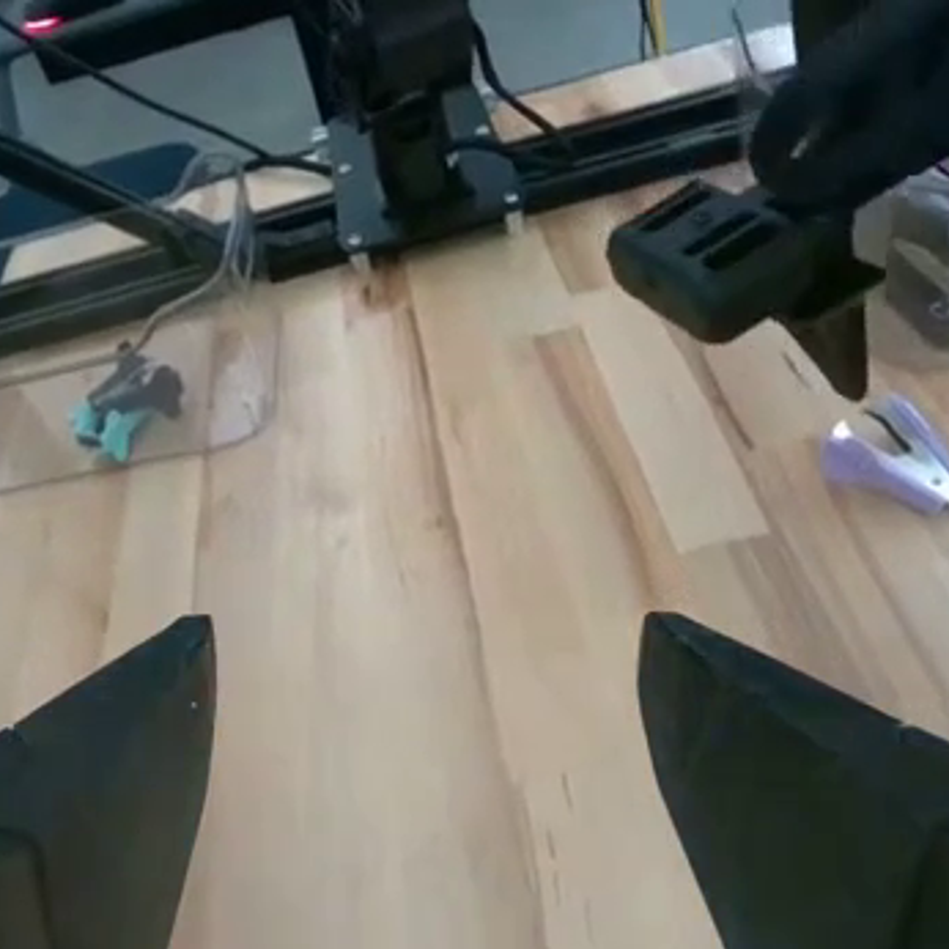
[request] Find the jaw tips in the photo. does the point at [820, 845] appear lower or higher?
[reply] Lower
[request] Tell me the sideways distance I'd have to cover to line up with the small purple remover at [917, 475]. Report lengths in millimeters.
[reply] Right by 231 mm
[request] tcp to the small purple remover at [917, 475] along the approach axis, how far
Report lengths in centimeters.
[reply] 26 cm
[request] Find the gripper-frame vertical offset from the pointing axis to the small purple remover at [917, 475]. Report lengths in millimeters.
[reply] Down by 68 mm
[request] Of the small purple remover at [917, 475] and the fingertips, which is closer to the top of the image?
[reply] The small purple remover at [917, 475]
